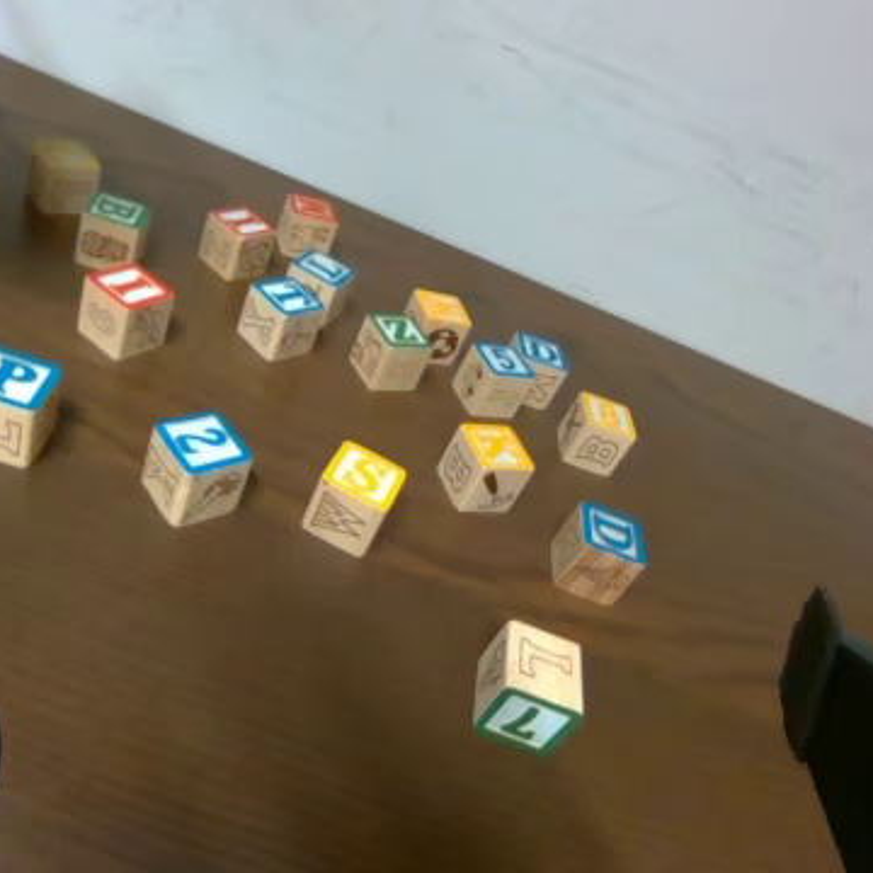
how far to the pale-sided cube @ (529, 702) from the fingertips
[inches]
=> 7.6 inches
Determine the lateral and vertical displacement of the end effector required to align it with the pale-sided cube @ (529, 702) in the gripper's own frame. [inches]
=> right 2.1 inches; down 4.9 inches
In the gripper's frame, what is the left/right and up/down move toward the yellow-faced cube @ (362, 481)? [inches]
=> left 0.2 inches; down 3.1 inches
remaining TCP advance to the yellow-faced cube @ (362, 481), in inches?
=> 8.3 inches
